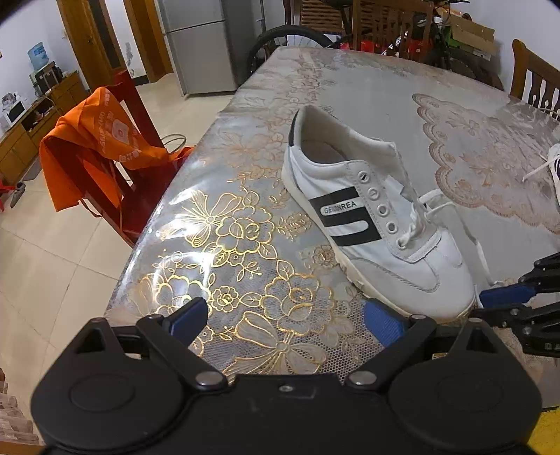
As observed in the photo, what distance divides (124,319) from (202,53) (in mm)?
2090

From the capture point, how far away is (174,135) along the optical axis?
162.4cm

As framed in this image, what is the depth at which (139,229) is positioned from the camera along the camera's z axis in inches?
27.84

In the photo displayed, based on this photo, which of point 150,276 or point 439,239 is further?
point 150,276

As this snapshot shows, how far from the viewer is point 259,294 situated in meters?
0.220

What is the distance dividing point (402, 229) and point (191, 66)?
7.243 feet

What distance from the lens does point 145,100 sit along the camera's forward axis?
6.842ft

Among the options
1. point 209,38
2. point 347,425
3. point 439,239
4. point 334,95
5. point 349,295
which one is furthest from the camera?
point 209,38

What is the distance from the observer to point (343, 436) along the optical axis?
4.1 cm

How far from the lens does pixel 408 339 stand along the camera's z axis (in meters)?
0.075

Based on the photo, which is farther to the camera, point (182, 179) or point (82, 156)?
point (82, 156)

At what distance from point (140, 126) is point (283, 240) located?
78.4 cm

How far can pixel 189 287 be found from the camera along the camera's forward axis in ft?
0.743

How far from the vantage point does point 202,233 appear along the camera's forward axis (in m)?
0.258

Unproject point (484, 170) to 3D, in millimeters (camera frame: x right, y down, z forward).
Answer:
(289, -102, 290)

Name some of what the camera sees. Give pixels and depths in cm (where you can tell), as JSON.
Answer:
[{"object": "orange cloth", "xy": [91, 147], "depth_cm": 51.6}, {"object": "fridge", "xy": [200, 42], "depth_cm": 147.4}, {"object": "white shoe", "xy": [368, 217], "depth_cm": 17.8}, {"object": "lace-patterned table", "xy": [245, 245]}]

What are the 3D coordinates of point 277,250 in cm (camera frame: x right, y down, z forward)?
(-0.9, 0.9, 24.3)

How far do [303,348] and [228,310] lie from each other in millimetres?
71
